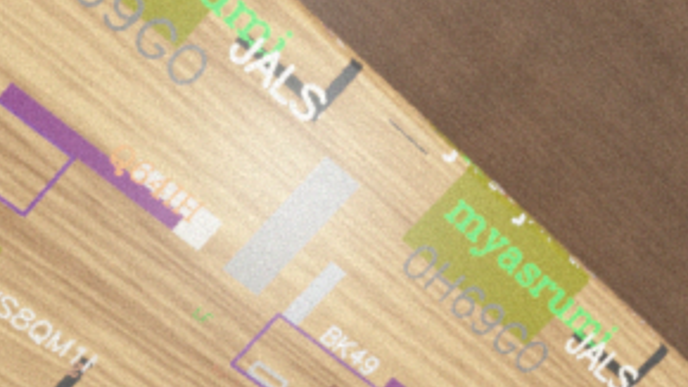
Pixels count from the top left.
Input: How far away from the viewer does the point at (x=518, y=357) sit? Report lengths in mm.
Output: ~374 mm
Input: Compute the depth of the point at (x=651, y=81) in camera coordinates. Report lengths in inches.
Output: ~39.8 in
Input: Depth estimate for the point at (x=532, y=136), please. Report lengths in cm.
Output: ~101.3 cm
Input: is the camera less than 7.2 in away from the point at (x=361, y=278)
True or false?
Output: False
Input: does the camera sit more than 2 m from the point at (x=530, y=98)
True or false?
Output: False
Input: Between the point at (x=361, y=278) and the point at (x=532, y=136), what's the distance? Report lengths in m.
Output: ~0.684 m
